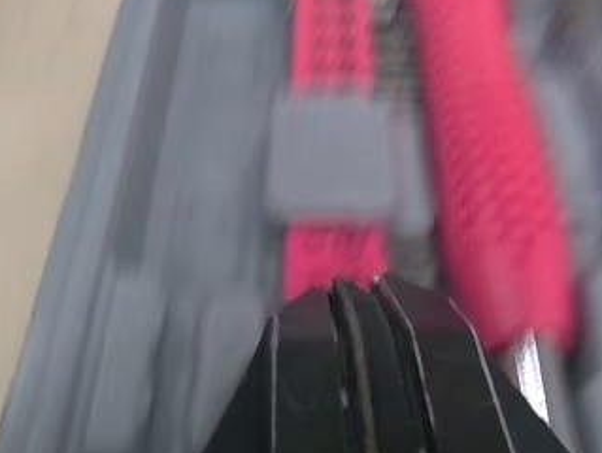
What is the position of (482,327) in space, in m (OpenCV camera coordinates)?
(0.029, 0.016, 0.117)

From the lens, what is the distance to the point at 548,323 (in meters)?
0.114

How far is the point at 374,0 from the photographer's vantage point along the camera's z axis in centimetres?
17.4

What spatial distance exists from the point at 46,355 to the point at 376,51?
3.75 inches

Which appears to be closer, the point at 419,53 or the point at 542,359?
the point at 542,359

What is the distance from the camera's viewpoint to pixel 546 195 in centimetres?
12.5

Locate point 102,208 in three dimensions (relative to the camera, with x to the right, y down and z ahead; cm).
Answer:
(-3.2, -0.3, 12.0)

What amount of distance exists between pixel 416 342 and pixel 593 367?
5.2 centimetres

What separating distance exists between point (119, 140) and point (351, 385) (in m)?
0.074

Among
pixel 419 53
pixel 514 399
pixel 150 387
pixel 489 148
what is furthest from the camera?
pixel 419 53

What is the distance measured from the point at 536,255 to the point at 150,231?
2.59 inches

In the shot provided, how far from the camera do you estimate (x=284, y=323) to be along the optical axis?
84 millimetres

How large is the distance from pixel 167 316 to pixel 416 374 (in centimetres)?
6.0

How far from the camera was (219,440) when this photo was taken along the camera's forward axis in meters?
0.071

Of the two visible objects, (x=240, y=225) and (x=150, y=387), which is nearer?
(x=150, y=387)

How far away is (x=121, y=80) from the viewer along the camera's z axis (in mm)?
137

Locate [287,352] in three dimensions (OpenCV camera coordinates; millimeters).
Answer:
(-1, 13, 75)

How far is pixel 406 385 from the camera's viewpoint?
6.9cm

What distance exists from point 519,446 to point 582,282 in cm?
6.4

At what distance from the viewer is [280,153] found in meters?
0.133

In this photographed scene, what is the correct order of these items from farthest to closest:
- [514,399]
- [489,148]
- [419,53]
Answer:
[419,53]
[489,148]
[514,399]

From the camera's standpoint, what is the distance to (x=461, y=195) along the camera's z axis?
0.128m

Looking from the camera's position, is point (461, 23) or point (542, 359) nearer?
point (542, 359)
